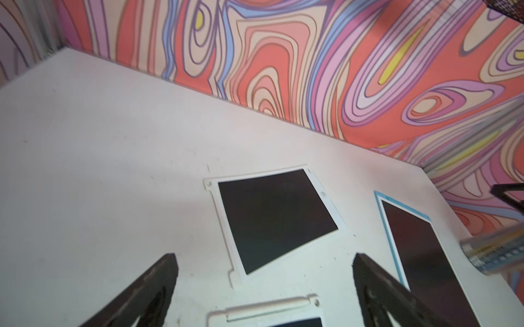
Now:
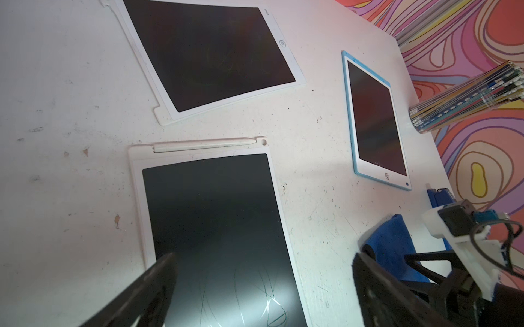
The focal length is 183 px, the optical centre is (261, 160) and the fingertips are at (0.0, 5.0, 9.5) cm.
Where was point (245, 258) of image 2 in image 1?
out of view
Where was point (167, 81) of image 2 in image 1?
[240, 245]
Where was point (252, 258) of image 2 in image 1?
out of view
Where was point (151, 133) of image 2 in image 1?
[225, 297]
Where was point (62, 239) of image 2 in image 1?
out of view
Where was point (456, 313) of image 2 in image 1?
out of view
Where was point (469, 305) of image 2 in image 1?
out of view
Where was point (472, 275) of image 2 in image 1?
out of view
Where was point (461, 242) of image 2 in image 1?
out of view
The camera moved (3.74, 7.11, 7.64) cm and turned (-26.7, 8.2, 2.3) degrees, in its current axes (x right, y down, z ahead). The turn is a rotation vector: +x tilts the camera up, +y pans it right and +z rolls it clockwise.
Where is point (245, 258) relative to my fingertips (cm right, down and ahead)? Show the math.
In image 1: out of view, so can't triangulate
Depth by eye ≈ 19.9 cm
Right of the camera ≈ -1.8 cm
Down from the camera ≈ 10.0 cm
From the fingertips = (right, down, depth) − fingertips = (-1.8, 10.0, 19.9) − (0.0, 5.0, 9.5) = (-1.8, 5.0, 10.4) cm
If I closed now, would that point be between the fingertips? no
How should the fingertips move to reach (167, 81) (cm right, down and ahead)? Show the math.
In image 1: (240, 245)
Lens distortion: small, but non-square pixels can throw off triangulation
Depth by eye ≈ 20.9 cm
Right of the camera ≈ -10.7 cm
Down from the camera ≈ -8.5 cm
From the fingertips = (right, down, depth) − fingertips = (-10.7, -8.5, 20.9) − (0.0, 5.0, 9.5) = (-10.7, -13.5, 11.4) cm
If I closed now, would that point be between the fingertips? no
